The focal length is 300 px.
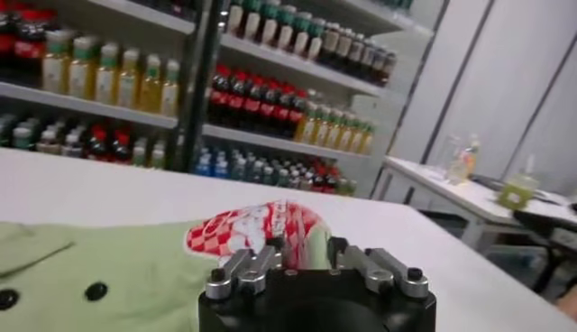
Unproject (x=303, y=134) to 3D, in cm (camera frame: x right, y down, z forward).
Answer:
(6.9, -16.8, 139.9)

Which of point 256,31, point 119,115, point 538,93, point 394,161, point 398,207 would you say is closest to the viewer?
point 398,207

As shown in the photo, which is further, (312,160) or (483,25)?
(483,25)

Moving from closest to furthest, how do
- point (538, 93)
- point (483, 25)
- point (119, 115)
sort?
point (119, 115) < point (483, 25) < point (538, 93)

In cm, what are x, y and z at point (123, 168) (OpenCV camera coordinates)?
(-26.8, -0.4, 47.8)

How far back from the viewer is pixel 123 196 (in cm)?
40.3

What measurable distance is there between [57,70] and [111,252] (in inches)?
38.86

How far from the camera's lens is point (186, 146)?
114.1cm

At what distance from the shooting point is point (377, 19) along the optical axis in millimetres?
1460

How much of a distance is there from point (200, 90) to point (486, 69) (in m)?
2.464

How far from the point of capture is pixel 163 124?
1.129 metres

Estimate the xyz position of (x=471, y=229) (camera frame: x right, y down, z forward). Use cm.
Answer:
(63.8, 20.4, 102.7)

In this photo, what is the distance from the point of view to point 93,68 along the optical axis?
3.374 ft

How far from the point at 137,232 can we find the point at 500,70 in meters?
3.075

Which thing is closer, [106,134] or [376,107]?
[106,134]

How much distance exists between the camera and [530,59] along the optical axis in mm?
2574

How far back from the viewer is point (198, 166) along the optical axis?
1.260 m

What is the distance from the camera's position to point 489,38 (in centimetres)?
235.7

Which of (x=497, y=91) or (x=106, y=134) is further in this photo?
(x=497, y=91)

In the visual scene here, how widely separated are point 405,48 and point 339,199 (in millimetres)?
1155

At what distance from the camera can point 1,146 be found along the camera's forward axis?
0.986m

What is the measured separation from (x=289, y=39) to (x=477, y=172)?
2.483 m

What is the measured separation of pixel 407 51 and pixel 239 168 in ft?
3.275
